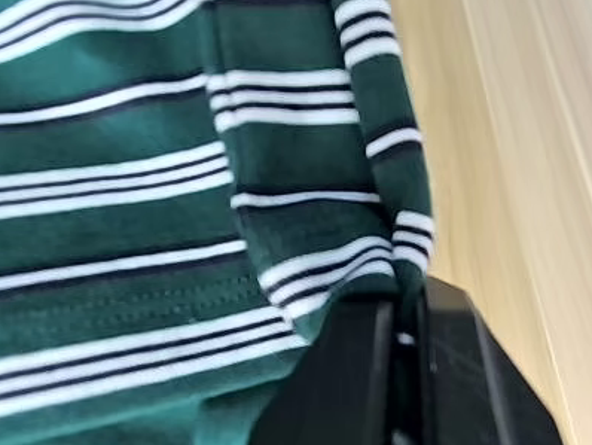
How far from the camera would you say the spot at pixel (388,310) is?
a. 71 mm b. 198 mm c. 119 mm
a

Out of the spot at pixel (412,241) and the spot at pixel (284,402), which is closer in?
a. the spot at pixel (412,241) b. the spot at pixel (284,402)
b

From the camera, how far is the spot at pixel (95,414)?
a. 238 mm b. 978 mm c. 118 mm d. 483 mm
c

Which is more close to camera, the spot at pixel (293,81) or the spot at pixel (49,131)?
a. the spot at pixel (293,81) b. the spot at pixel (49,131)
a

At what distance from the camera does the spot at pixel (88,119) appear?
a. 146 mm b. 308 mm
a

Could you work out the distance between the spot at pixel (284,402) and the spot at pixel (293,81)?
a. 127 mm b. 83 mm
b

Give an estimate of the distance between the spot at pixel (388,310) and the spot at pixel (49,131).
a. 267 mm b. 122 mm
b

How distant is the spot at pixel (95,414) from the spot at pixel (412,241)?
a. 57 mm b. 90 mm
b

